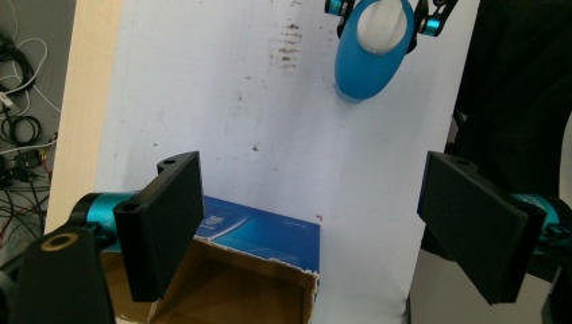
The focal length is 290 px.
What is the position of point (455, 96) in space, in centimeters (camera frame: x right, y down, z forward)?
(23.0, -8.9, 39.7)

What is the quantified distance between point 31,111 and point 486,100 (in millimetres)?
1553

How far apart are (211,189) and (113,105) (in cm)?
20.0

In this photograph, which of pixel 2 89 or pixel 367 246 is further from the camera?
pixel 2 89

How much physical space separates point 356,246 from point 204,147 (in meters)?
0.266

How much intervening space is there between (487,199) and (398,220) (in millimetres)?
364

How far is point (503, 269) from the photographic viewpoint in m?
0.068

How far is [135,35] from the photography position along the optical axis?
44.0 centimetres

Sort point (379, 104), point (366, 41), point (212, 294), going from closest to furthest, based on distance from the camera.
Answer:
point (366, 41) → point (212, 294) → point (379, 104)

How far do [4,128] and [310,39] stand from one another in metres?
1.440

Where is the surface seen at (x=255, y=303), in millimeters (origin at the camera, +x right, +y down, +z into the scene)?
(-38, 175, 363)

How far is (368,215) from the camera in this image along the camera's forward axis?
417 millimetres

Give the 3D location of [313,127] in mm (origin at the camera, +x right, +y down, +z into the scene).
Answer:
(39, -49, 418)

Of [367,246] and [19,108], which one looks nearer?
[367,246]

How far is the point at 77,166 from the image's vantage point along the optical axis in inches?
19.01

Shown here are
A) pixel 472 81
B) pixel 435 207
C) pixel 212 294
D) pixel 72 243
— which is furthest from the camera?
pixel 472 81

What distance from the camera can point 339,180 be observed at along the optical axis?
1.374ft

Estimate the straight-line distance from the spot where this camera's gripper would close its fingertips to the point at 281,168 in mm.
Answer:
313

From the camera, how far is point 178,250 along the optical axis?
8.6cm

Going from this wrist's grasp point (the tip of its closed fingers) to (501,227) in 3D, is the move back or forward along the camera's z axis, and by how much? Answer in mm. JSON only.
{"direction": "back", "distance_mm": 45}

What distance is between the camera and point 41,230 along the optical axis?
1.237 metres

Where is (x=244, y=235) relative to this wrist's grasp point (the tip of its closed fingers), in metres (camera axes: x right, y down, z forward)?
(-0.053, 0.070, 0.195)

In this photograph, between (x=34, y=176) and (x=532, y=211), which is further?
(x=34, y=176)

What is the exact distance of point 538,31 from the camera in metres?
0.384

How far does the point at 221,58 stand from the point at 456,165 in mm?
399

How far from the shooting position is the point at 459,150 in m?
0.451

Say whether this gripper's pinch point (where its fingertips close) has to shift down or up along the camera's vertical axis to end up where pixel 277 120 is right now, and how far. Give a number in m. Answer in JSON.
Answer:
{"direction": "up", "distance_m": 0.067}
